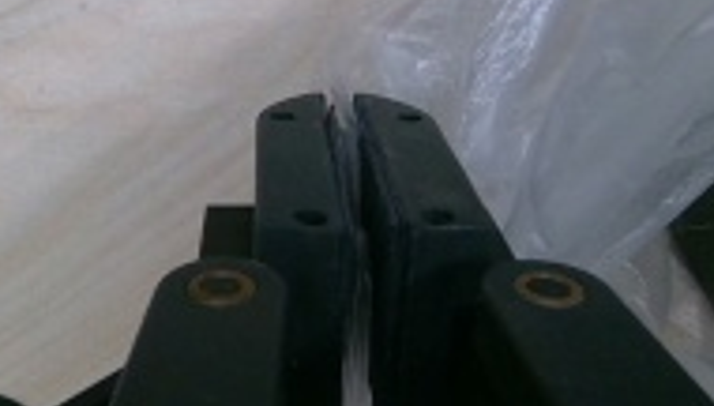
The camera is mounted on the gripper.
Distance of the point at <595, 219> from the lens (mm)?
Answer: It's roughly 132 mm from the lens.
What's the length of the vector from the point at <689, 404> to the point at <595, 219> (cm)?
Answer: Roughly 7.0 cm in a straight line.
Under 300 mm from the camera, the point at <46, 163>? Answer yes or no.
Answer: yes
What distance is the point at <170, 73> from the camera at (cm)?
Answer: Roughly 13.6 cm.
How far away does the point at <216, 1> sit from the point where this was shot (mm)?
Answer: That's 138 mm.
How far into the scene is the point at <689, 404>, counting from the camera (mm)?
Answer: Its depth is about 64 mm.
